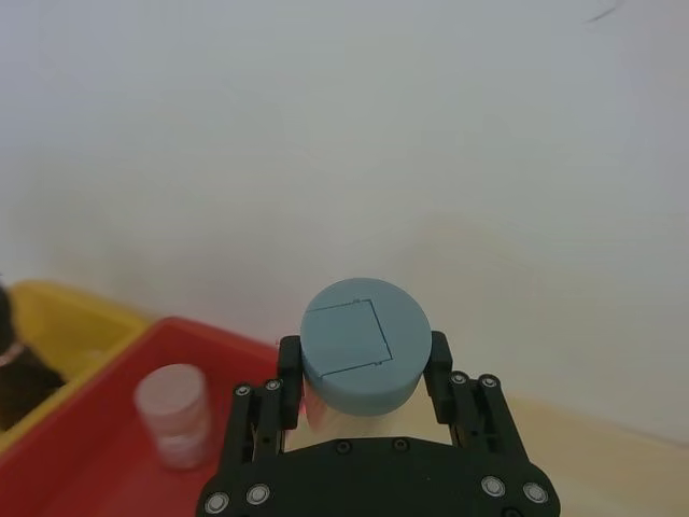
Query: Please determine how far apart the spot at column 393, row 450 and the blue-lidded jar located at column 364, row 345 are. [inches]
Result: 2.0 inches.
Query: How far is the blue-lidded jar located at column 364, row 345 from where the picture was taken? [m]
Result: 0.157 metres.
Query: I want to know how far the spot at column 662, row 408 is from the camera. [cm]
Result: 30.4 centimetres.
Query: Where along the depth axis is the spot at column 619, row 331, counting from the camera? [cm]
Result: 28.4 centimetres.
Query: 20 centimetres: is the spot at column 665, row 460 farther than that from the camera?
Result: Yes.
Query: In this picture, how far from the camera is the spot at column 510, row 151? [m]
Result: 0.249 metres.
